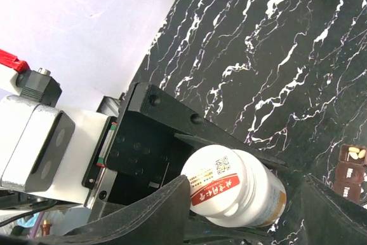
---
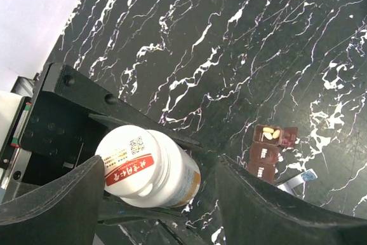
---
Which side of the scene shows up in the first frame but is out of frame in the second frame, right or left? left
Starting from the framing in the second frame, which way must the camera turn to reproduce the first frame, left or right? left
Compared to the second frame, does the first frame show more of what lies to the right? no
